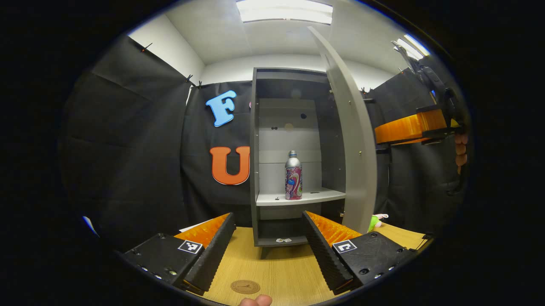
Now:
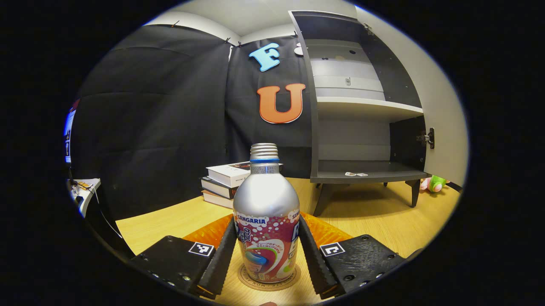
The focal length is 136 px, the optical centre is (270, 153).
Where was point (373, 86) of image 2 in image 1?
[313, 158]
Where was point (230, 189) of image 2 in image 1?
hidden
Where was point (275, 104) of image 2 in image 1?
[226, 166]
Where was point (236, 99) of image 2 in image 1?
[190, 155]
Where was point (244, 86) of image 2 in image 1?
[198, 143]
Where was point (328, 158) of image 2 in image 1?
[268, 219]
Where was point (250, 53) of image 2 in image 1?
[207, 100]
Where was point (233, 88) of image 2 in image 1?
[188, 142]
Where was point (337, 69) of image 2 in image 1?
[283, 142]
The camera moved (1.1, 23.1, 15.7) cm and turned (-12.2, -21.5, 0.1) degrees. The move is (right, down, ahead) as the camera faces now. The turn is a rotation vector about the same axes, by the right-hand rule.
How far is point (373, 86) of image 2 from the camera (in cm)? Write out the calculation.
In image 1: (313, 158)
Lens distortion: too large to triangulate
Depth by eye ≈ 41.3 cm
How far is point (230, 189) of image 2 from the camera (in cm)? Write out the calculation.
In image 1: hidden, so can't triangulate
Depth by eye ≈ 36.5 cm
